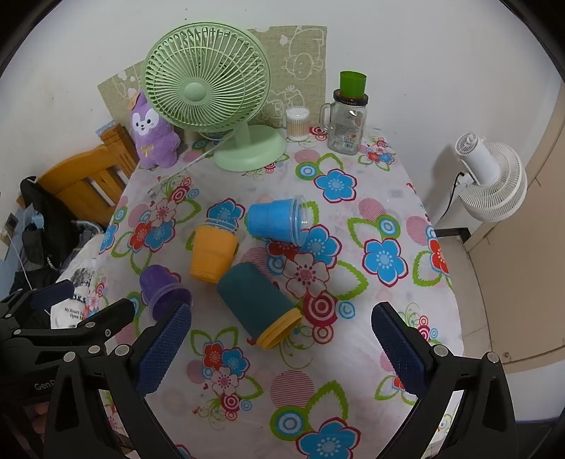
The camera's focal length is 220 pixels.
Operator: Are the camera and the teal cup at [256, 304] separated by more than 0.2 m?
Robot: yes
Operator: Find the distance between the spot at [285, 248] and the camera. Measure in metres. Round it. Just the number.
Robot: 0.35
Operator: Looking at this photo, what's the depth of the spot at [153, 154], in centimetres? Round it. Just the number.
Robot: 45
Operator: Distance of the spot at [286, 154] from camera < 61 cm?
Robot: yes
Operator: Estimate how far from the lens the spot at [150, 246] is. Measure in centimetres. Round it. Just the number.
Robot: 37
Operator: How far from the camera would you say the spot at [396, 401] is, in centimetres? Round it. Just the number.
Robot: 21
